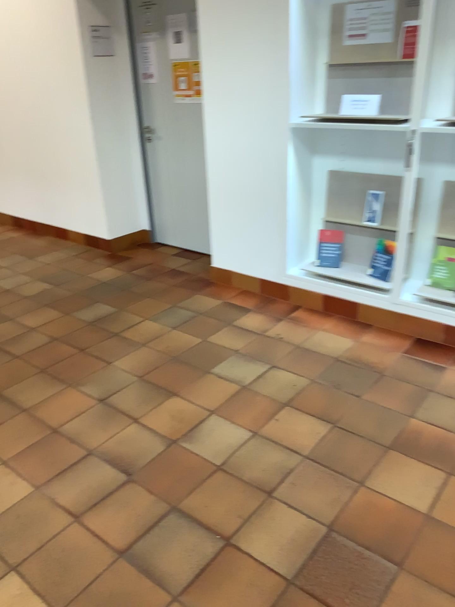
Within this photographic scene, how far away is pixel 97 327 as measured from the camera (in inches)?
126

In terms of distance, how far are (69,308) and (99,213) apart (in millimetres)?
1280

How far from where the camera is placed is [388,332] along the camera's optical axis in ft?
9.92

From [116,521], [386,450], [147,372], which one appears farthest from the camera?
[147,372]

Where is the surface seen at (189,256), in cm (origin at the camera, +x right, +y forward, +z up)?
(-32, 434, 35)

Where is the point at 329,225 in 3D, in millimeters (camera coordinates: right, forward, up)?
(692, 3389, 481)

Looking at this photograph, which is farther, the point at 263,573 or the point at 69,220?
the point at 69,220

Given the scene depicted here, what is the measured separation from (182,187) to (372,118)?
1.77 m

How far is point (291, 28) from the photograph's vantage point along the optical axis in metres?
3.00

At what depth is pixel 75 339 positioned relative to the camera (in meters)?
3.07

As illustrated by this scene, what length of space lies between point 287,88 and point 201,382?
182 centimetres

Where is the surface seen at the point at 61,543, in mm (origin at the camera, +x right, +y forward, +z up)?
(-564, 1725, -842)

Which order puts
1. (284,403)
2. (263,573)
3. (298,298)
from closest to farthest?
(263,573) → (284,403) → (298,298)

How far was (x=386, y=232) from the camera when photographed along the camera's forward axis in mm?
3180

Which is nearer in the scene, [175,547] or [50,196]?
[175,547]

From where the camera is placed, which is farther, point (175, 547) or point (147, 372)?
point (147, 372)

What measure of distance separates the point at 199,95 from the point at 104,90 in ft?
3.16

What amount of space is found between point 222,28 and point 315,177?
1070 millimetres

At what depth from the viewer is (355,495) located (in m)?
1.88

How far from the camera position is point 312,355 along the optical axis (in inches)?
111

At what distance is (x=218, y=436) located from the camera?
2.21 meters

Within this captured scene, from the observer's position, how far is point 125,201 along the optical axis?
15.0 feet

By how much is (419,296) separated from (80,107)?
295cm
